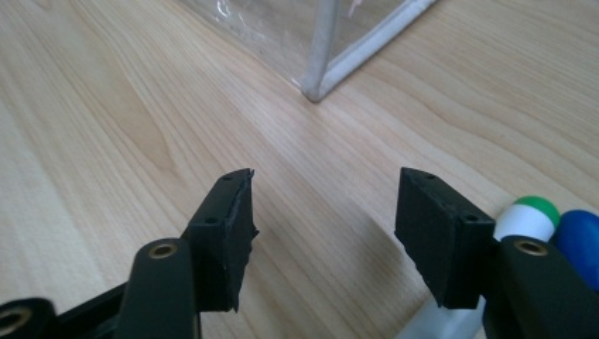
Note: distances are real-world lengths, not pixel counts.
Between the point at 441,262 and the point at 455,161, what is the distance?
7.2cm

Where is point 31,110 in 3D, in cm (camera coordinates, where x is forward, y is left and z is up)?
(13.6, 11.9, 2.6)

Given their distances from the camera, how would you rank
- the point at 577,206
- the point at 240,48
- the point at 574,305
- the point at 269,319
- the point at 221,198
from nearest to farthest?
1. the point at 574,305
2. the point at 221,198
3. the point at 269,319
4. the point at 577,206
5. the point at 240,48

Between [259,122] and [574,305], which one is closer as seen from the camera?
[574,305]

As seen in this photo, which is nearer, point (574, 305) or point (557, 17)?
point (574, 305)

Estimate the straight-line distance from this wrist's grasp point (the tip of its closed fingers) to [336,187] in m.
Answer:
0.010

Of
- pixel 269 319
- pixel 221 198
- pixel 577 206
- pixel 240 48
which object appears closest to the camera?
pixel 221 198

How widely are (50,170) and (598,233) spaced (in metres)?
0.201

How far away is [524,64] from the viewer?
159mm

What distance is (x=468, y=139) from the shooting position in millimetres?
134

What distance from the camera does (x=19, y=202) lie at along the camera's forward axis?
114 mm

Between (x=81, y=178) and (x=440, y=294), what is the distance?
131 mm

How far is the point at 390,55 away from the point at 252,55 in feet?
0.235

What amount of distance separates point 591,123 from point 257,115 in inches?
5.99

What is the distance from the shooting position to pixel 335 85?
5.82 inches

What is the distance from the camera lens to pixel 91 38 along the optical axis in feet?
0.529

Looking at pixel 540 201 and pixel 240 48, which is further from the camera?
pixel 240 48

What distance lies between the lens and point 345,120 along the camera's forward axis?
0.137 m

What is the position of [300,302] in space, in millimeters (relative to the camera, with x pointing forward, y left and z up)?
(99, 0, -43)

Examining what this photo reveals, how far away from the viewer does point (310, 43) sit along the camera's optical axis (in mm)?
162

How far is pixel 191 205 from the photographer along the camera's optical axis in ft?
0.379

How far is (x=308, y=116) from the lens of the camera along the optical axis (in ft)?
0.451

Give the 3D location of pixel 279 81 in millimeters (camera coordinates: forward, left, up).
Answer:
(148, 10, 42)

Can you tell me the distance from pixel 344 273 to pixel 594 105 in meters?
0.147

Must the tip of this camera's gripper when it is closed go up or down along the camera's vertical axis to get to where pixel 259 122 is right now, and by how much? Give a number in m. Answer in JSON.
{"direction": "up", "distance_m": 0.027}

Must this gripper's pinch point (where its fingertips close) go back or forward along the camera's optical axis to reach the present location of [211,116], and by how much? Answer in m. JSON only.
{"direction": "forward", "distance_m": 0.025}

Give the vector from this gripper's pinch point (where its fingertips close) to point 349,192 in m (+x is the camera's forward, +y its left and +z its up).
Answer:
(0.007, -0.011, -0.003)
